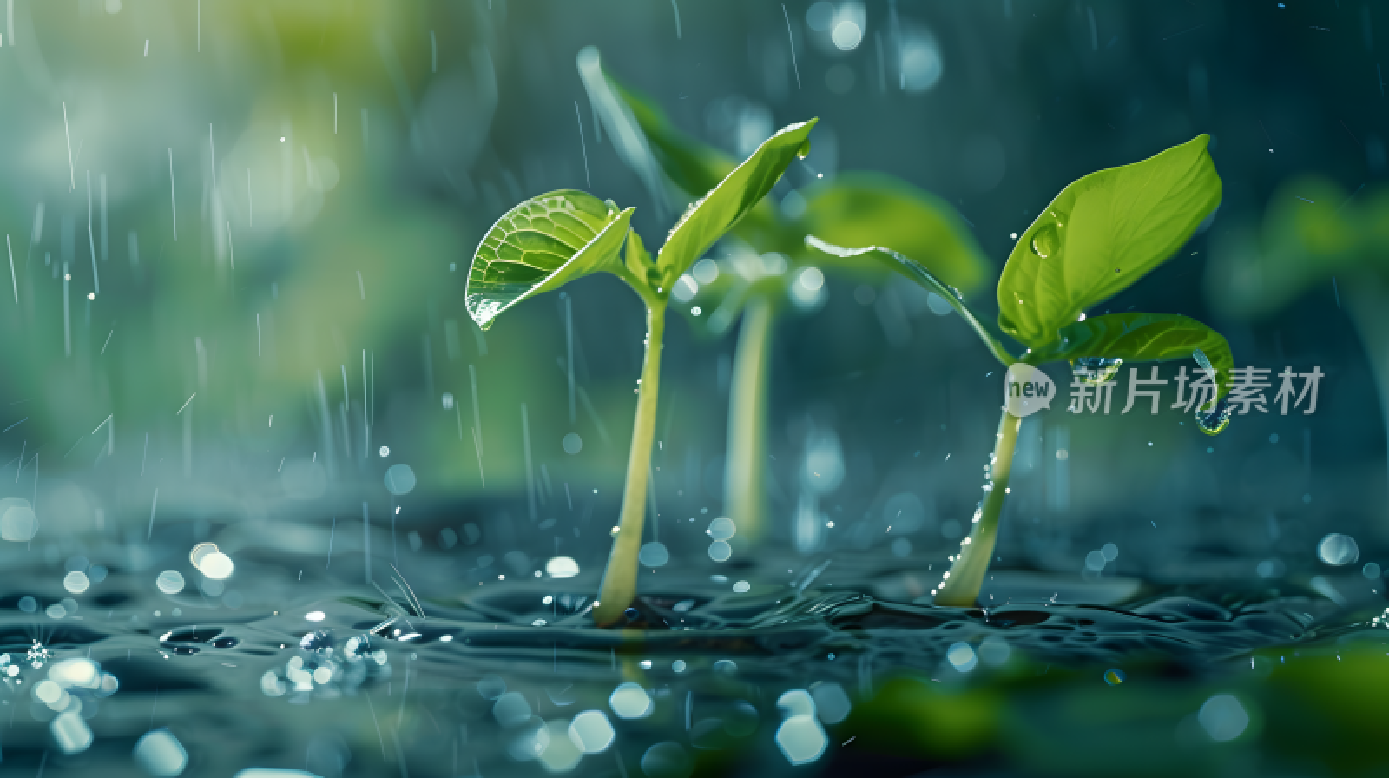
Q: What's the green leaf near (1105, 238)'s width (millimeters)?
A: 12
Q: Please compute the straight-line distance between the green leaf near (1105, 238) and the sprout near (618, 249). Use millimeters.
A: 52
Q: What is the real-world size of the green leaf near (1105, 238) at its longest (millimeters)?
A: 28
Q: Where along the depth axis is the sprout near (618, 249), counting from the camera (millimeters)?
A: 113
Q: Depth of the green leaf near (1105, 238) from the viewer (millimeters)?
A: 113
